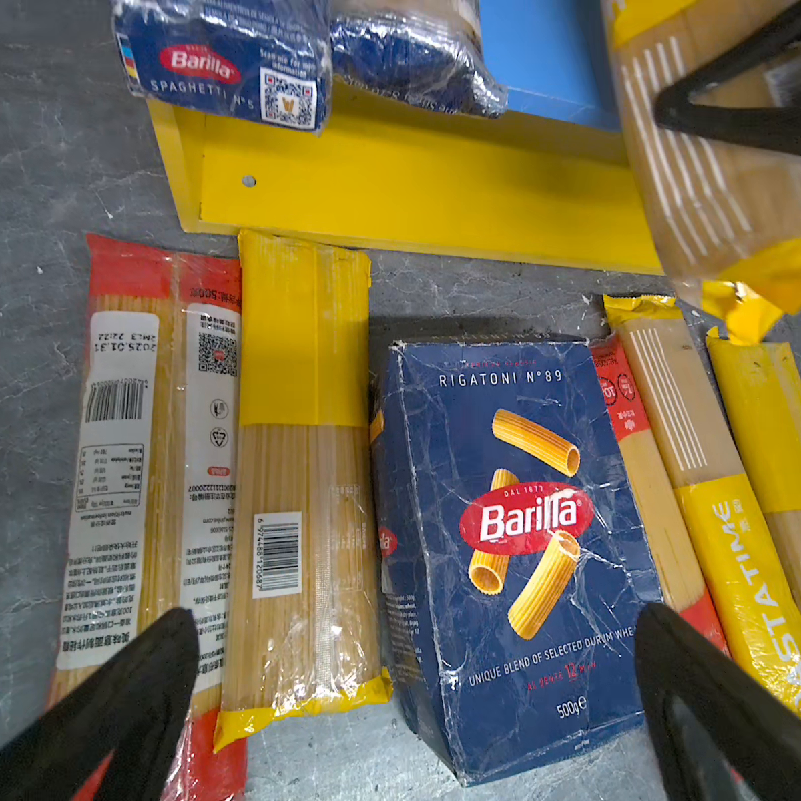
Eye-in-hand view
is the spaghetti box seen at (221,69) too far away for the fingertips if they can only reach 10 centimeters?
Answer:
Yes.
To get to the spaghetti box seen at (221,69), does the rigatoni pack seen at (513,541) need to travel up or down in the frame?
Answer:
up
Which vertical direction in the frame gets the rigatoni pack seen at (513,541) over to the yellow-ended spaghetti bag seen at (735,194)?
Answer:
up
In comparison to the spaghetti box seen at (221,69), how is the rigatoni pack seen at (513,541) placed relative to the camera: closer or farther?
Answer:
farther
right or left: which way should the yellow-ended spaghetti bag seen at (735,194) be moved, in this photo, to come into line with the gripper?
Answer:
left
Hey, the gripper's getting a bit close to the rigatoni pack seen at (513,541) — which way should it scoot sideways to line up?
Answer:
right
